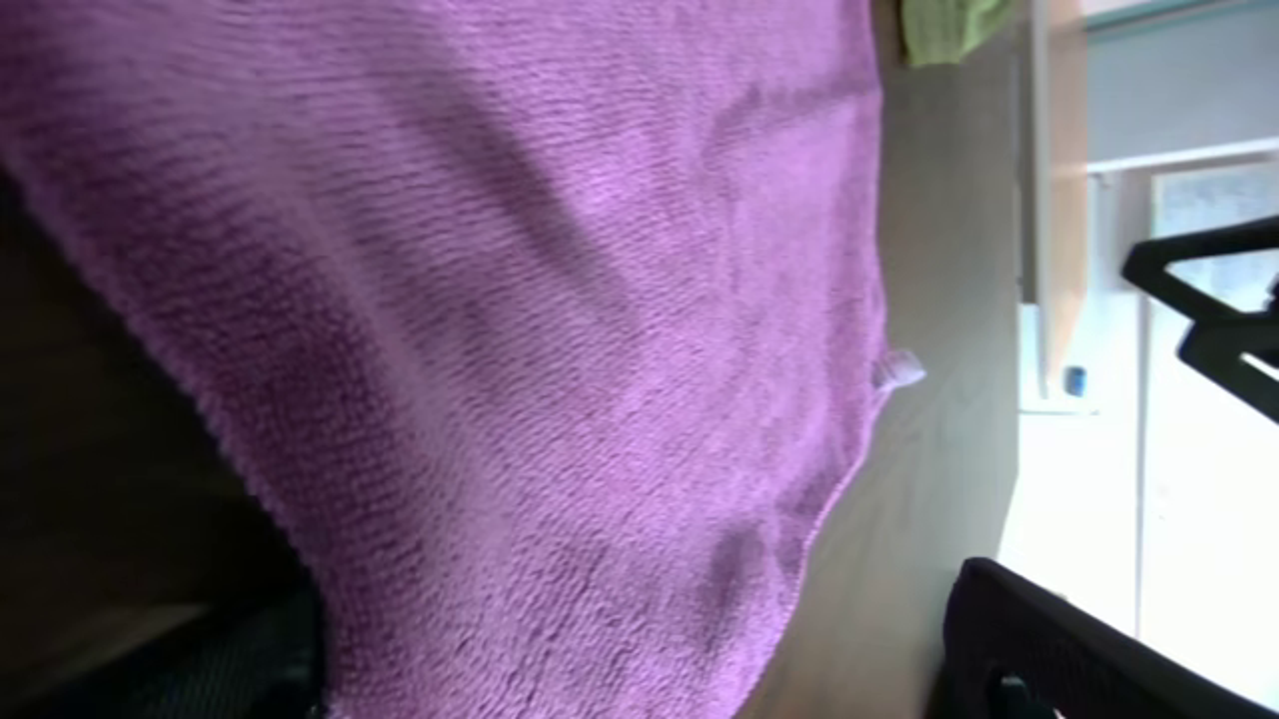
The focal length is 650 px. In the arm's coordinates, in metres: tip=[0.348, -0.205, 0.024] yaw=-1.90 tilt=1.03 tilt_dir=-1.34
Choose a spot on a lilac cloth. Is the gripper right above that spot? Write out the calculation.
Lilac cloth: pixel (468, 230)
Spot straight below the gripper: (494, 555)
Offset right in the image ≈ -0.004 m
Offset up in the image ≈ 0.057 m
Image right, in the arm's axes = (cos(yaw), sin(yaw)) = (cos(-1.90), sin(-1.90)) = (-0.323, -0.946)
Image up, in the arm's axes = (-sin(yaw), cos(yaw)) = (0.946, -0.323)
Move = offset right · image right + offset up · image up = -0.004 · (-0.323, -0.946) + 0.057 · (0.946, -0.323) = (0.055, -0.015) m
Goal = tip + move = (0.348, -0.205) + (0.055, -0.015) = (0.403, -0.220) m
Length of the move = √(0.055² + (-0.015)²) = 0.057 m
Lined up (within 0.02 m)? 0.057 ≥ 0.02, so no
